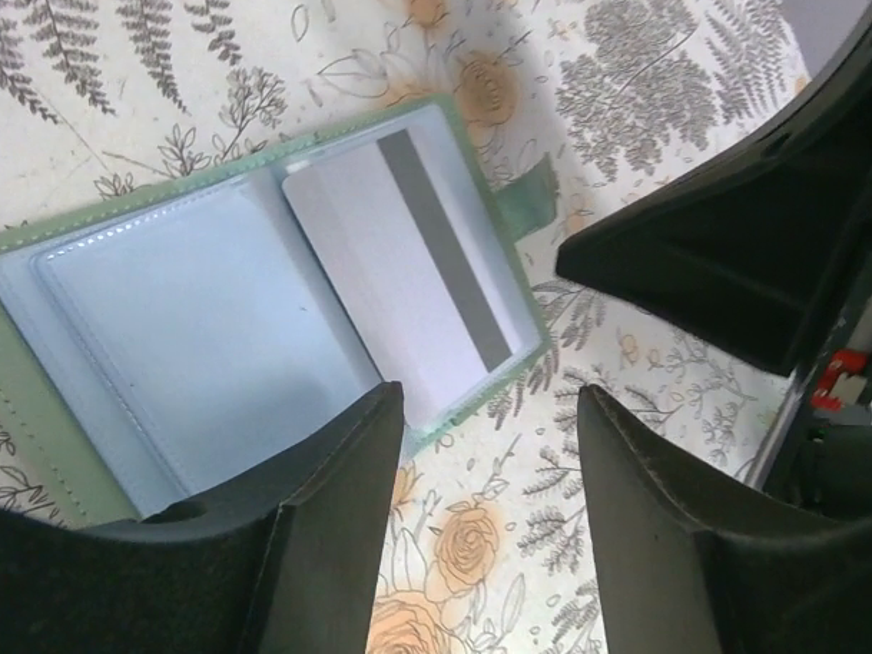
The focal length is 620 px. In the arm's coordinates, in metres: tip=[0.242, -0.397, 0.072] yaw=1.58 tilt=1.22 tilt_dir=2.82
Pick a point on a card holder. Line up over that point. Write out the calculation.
Card holder: pixel (178, 296)
Where the gripper would land: (367, 408)
Gap right in the picture: about -0.061 m
Gap up in the picture: about 0.023 m
Picture right, in the arm's axes = (cos(yaw), sin(yaw)) = (cos(1.58), sin(1.58)) = (-0.009, 1.000)
Picture up, in the arm's axes = (-sin(yaw), cos(yaw)) = (-1.000, -0.009)
Move = gap right * picture right + gap up * picture up = -0.061 * (-0.009, 1.000) + 0.023 * (-1.000, -0.009) = (-0.022, -0.061) m
Goal = tip + move = (0.242, -0.397) + (-0.022, -0.061) = (0.220, -0.458) m
Distance to move = sqrt((-0.022)^2 + (-0.061)^2) = 0.065 m
Lined up to begin with (within 0.02 m)? 0.065 >= 0.02, so no
